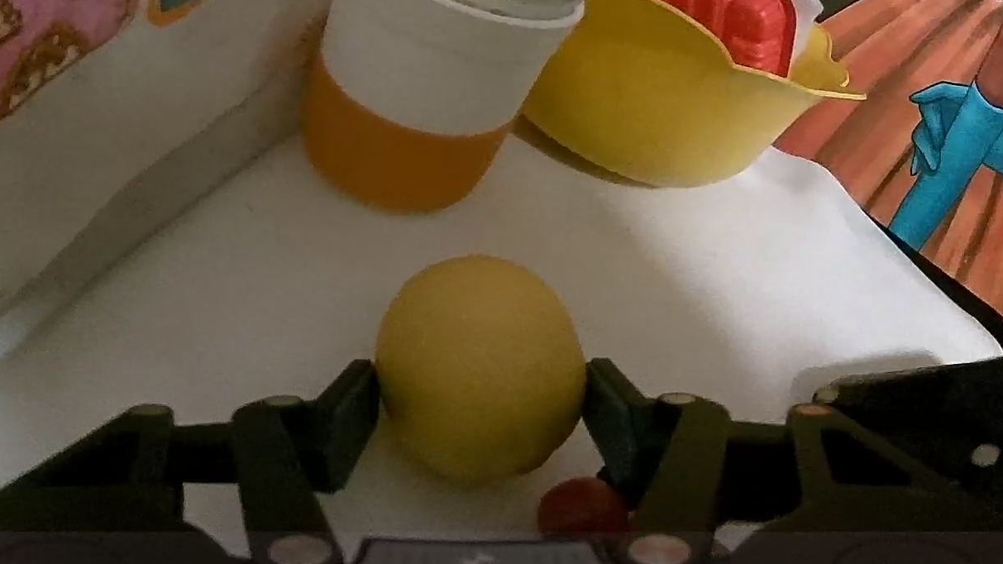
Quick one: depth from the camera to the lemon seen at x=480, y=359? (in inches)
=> Depth: 5.1in.
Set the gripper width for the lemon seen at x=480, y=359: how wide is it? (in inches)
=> Probably around 1.9in.
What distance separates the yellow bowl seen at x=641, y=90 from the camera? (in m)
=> That's 0.233m.
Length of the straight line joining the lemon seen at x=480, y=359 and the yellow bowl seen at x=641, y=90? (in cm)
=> Close to 14.7cm.
